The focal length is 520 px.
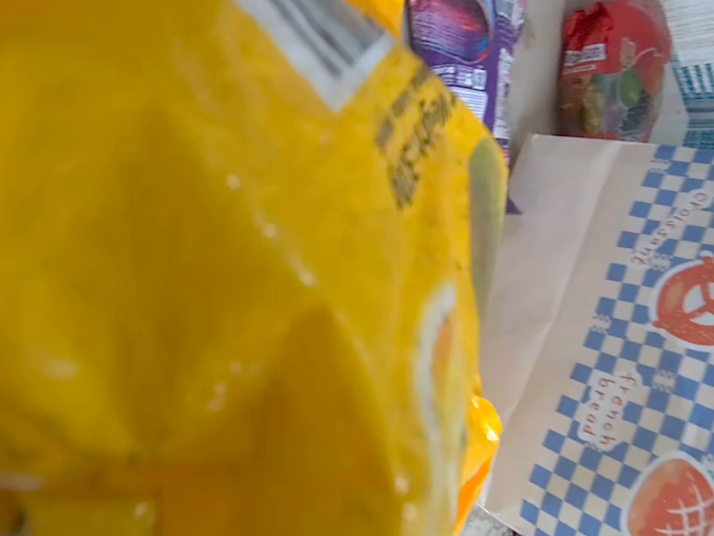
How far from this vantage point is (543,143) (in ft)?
1.49

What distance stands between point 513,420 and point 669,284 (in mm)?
129

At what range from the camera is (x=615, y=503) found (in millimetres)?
324

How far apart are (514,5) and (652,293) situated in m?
0.22

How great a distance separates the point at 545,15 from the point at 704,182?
206 mm

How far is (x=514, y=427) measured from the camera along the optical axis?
1.215ft

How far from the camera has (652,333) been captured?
0.35m

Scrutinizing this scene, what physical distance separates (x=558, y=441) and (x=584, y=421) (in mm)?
20

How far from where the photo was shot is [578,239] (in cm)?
40.1

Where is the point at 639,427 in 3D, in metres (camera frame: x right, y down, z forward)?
(0.167, 0.089, 0.330)

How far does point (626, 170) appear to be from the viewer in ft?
1.32

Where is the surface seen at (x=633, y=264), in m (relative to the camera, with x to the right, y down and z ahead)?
(0.183, -0.002, 0.370)

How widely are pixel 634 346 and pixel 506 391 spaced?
0.09 m

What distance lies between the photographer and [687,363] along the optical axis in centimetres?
33.1

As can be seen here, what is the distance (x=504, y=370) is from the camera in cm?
38.6

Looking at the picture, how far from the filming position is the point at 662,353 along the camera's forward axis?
339mm

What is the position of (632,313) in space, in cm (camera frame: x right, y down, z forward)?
(17.7, 2.7, 35.8)
